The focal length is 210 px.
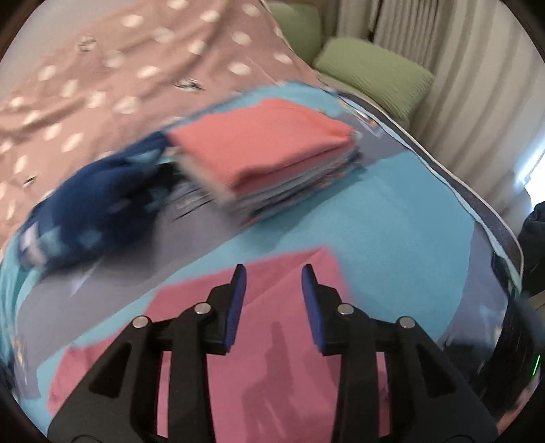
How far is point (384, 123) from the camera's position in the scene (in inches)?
20.01

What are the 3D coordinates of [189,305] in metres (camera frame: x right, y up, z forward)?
(-0.076, -0.081, 0.168)

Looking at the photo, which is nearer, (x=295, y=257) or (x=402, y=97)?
(x=295, y=257)

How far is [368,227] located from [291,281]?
0.391ft

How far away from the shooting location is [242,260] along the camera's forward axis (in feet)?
0.671

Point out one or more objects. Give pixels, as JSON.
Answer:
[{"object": "dotted pink quilt", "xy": [102, 68]}]

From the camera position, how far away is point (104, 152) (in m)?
0.377

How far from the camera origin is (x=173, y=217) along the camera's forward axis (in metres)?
0.234

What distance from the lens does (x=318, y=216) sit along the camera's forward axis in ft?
0.783

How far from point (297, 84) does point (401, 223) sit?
0.534 metres

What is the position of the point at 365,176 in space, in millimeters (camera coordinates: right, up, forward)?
(142, 61, 295)

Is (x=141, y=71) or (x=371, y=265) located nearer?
(x=371, y=265)

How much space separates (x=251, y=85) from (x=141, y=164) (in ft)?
1.721

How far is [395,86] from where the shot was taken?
24.10 inches

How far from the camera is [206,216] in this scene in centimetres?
23.5

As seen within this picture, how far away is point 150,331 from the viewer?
61mm

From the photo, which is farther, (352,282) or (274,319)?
(352,282)

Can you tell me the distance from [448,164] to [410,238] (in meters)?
1.032
